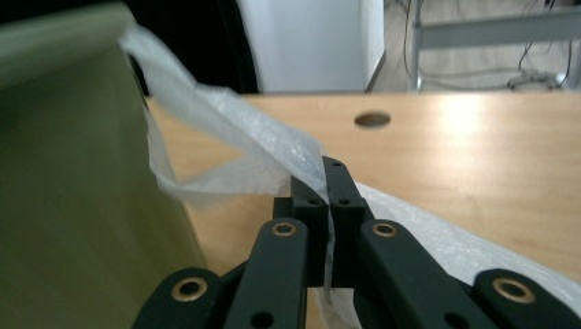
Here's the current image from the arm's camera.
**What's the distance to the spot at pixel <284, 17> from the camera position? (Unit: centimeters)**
170.1 centimeters.

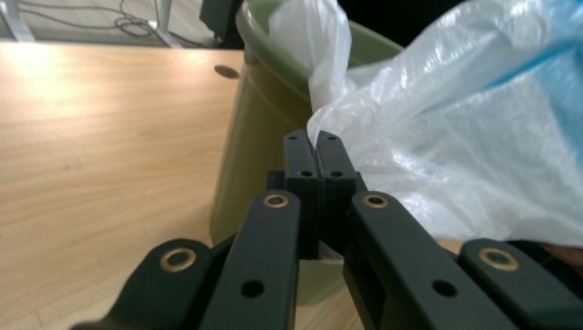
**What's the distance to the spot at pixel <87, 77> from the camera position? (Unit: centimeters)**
38.6 centimeters.

